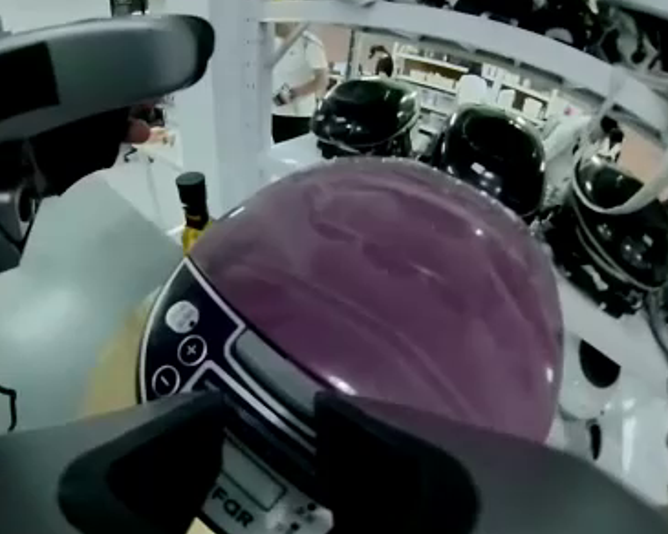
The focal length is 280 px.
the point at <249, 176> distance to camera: 34.5 inches
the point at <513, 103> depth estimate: 146.1 inches
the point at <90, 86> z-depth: 1.8 inches
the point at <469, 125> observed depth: 24.2 inches
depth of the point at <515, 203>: 22.9 inches
